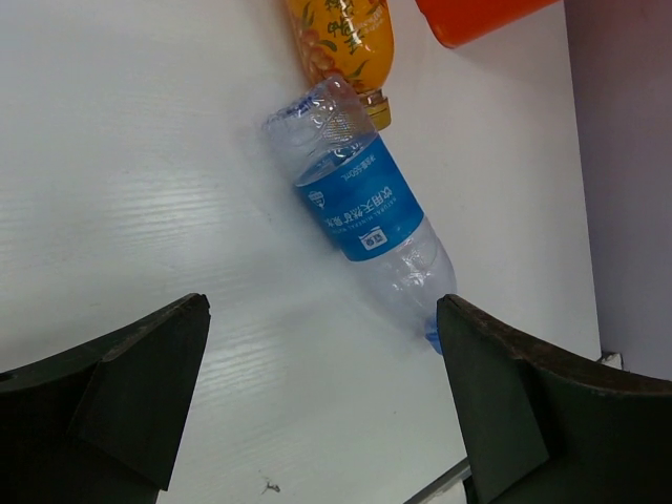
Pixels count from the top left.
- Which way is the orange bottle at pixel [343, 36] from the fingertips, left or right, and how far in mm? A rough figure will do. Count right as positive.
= 9
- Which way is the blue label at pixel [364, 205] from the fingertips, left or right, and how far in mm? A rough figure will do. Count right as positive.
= 22
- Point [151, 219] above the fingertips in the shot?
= yes
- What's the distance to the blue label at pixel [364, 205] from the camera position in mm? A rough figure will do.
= 253
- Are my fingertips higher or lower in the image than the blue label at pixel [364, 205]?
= lower
